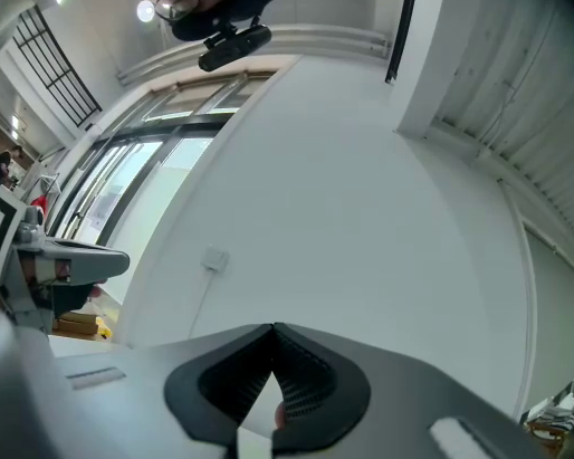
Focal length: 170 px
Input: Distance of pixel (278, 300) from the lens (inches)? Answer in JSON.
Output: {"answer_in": 22.1}
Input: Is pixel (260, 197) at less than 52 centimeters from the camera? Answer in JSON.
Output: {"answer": false}
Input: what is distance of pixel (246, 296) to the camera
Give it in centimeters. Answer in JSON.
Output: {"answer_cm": 56.9}
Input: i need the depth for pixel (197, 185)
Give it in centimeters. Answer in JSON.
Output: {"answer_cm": 80.5}
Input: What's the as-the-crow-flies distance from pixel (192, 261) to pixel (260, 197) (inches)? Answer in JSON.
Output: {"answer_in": 16.2}
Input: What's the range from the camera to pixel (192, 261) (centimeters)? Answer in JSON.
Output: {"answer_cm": 62.9}
